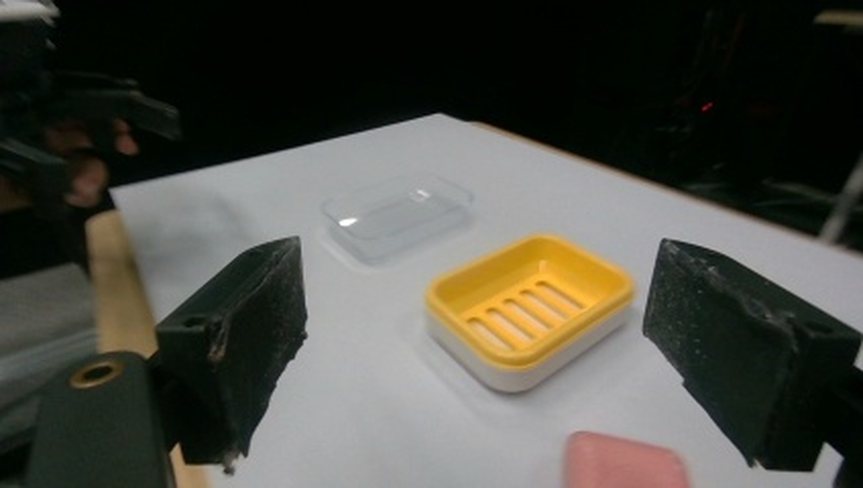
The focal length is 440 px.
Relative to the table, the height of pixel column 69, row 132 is 13 cm.
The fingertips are 16 cm off the table.
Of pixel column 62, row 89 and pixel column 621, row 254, pixel column 62, row 89 is higher.
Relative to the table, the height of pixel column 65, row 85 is 16 cm.
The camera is 22 cm above the table.
